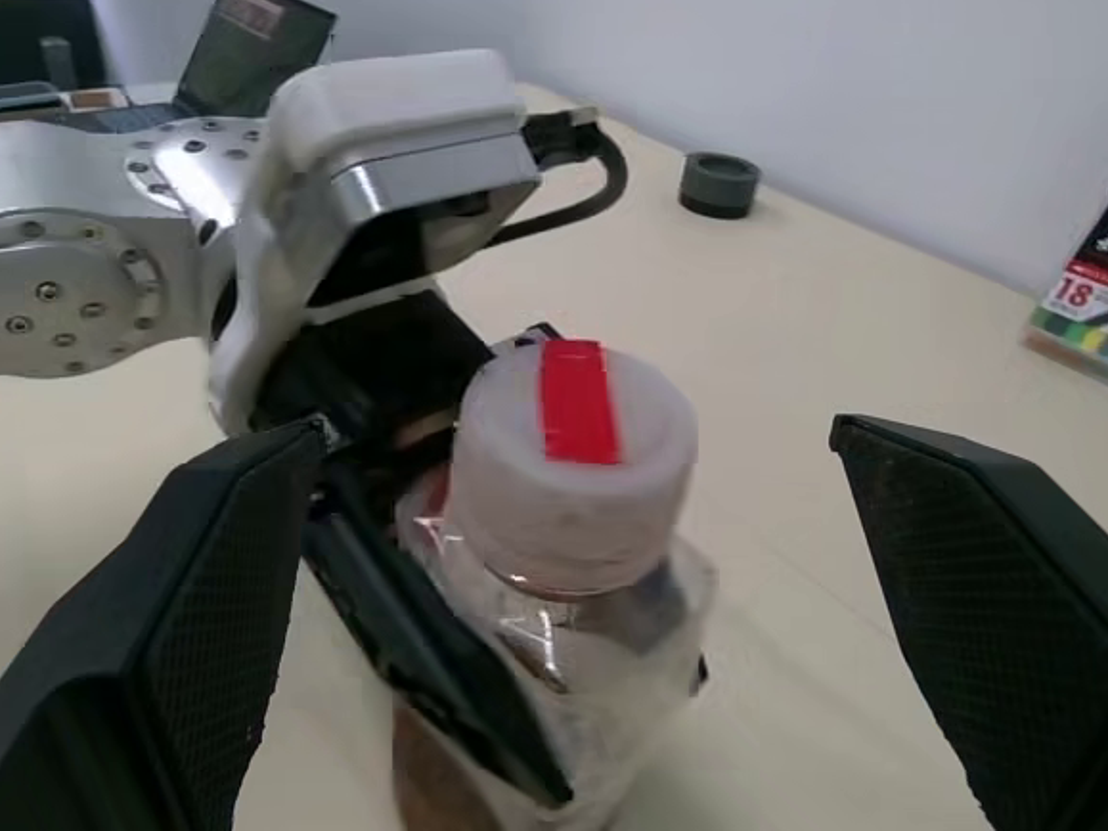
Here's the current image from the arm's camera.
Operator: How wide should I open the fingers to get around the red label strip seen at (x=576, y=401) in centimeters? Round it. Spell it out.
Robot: one centimetre
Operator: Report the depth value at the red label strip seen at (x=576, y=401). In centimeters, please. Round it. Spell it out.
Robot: thirteen centimetres
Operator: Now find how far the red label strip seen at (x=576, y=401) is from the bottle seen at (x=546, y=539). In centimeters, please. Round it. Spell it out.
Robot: two centimetres
